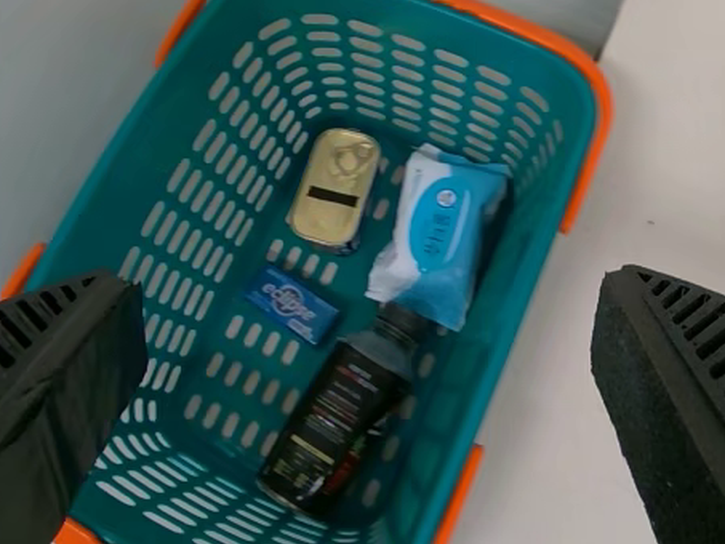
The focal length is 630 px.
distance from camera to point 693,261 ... 385 millimeters
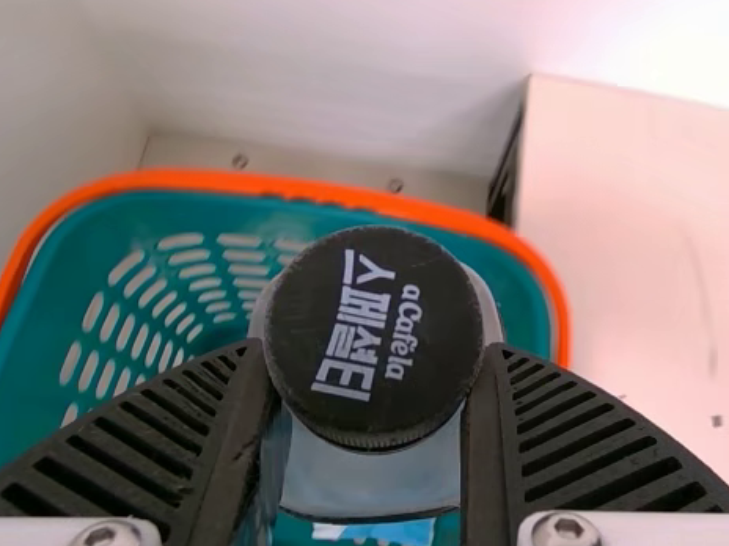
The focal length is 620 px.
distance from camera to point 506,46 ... 401 millimeters
